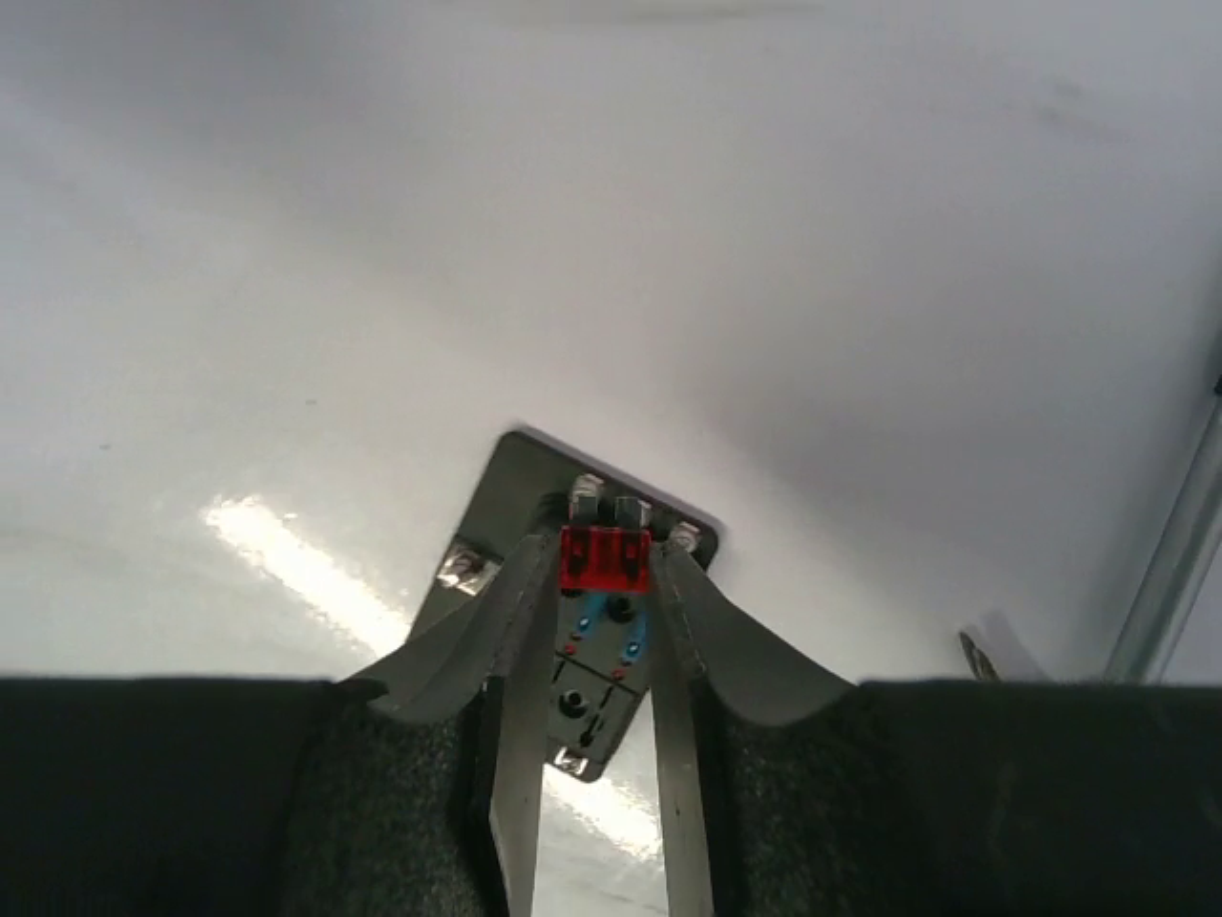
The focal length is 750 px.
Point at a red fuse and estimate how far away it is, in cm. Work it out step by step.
Pixel: (600, 558)
Endpoints: (603, 591), (606, 528)
Apparent size = sqrt((606 - 603)**2 + (591 - 528)**2) = 63 px
Physical size ~ 1.3 cm
Distance = focal length * physical size / apparent size = 750 * 1.3 / 63 = 15.5 cm
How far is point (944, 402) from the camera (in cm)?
20.6
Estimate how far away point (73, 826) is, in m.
0.030
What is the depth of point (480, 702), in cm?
7.0
